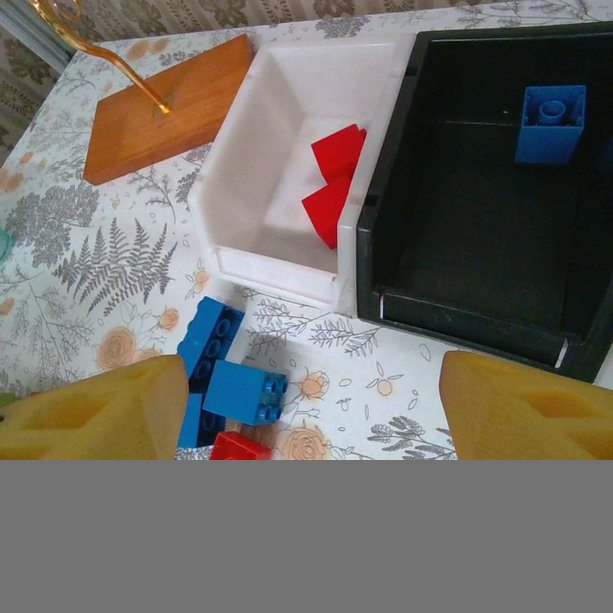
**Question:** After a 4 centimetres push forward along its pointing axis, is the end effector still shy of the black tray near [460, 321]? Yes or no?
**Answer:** yes

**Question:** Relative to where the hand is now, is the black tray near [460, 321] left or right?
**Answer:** right

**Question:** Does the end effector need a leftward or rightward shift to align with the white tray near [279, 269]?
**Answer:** left

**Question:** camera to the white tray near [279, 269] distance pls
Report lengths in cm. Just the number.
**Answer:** 24.4

